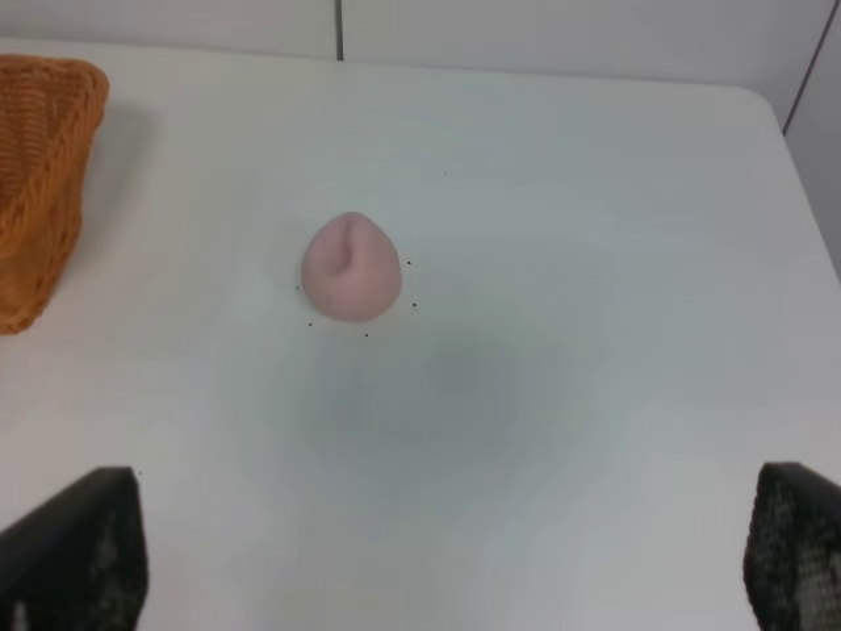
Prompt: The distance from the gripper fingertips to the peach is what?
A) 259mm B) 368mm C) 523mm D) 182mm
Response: B

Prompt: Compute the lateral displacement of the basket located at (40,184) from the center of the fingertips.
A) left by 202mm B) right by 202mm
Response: A

